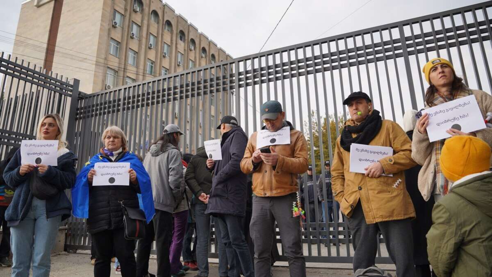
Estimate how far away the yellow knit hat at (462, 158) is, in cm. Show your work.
Edges: (439, 158), (491, 158)
Actual span ~ 33.0 cm
Apparent span = 491 - 439 = 52 px
Focal length ~ 320 px
Depth = focal length * actual span / apparent span = 320 * 33.0 / 52 = 203.1 cm
